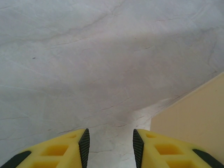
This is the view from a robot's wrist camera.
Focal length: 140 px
the spot at x=154, y=37 range from camera: 20.9 cm
nearest pick (the spot at x=159, y=47, the spot at x=107, y=89): the spot at x=107, y=89
larger camera distance the spot at x=126, y=116 or the spot at x=48, y=116: the spot at x=126, y=116
the spot at x=88, y=36 or the spot at x=36, y=68 nearer camera: the spot at x=36, y=68
line length the spot at x=36, y=68 to the spot at x=48, y=116: 5.3 cm
